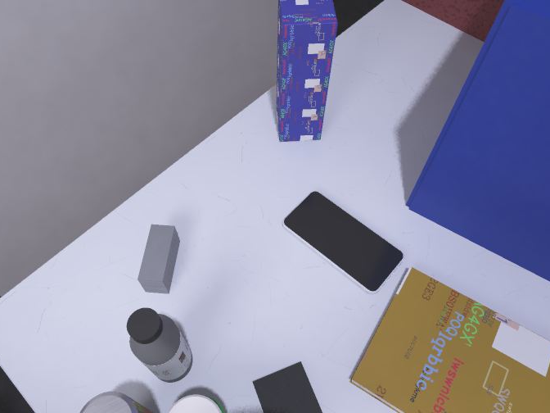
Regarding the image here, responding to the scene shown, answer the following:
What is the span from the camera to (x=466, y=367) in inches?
20.57

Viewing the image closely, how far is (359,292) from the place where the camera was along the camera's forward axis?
58.6 centimetres

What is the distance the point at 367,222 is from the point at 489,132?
21.1 cm

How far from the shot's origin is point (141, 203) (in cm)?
65.1

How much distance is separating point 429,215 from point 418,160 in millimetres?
103

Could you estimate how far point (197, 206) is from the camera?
0.649 metres

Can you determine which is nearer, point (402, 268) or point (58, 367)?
point (58, 367)

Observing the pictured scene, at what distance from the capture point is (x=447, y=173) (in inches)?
21.90

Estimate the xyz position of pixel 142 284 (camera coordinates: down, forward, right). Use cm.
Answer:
(9.6, 56.0, -16.2)

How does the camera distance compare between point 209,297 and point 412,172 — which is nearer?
point 209,297

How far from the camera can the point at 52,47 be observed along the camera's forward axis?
0.721m

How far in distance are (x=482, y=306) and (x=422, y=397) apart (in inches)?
5.38

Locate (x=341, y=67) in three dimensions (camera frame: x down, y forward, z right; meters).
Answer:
(-0.242, 0.800, 0.116)

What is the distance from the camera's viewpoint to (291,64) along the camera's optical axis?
0.581m

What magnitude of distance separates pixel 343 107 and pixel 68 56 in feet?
1.512

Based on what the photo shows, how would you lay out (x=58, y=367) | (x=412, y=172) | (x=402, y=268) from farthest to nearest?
(x=412, y=172), (x=402, y=268), (x=58, y=367)

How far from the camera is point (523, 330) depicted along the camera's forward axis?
1.789ft

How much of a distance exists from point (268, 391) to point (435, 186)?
1.057ft

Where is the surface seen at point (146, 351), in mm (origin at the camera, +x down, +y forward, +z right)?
(136, 429, -120)

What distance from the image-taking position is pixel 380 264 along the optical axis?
0.597 meters

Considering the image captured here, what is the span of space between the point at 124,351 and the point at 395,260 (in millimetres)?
356

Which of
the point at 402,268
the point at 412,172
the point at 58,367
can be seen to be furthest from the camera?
the point at 412,172
